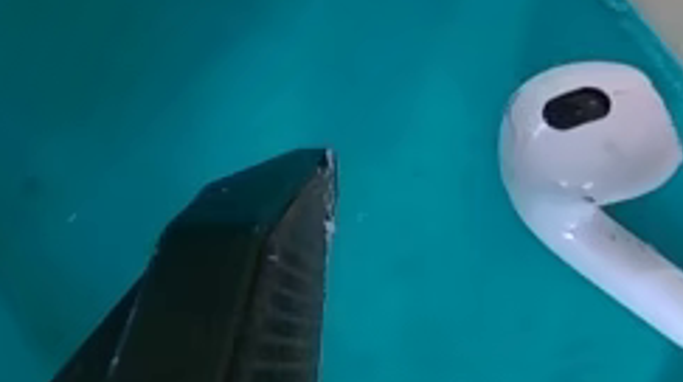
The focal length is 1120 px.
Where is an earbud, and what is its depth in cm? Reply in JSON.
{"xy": [588, 141], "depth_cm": 10.8}
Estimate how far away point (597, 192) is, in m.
0.108
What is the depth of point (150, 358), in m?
0.070
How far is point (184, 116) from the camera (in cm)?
12.3
